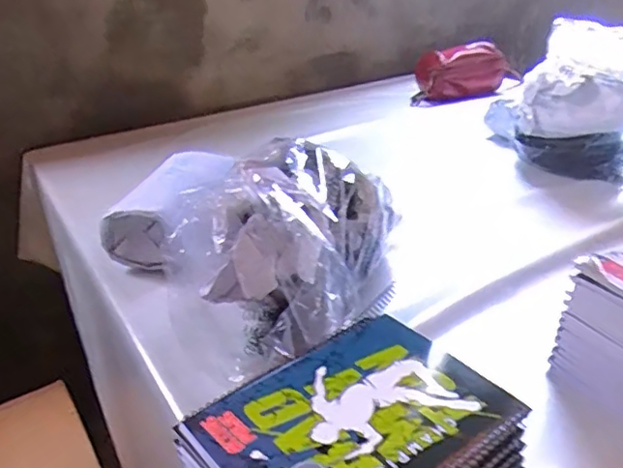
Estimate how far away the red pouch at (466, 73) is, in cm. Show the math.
Endpoints: (415, 81), (508, 64)
Real size ≈ 24.1 cm
Size in the image = √((508 - 415)² + (81 - 64)²) = 95 px
Focal length ≈ 580 px
Depth = focal length × real size / size in the image = 580 × 24.1 / 95 = 147.1 cm
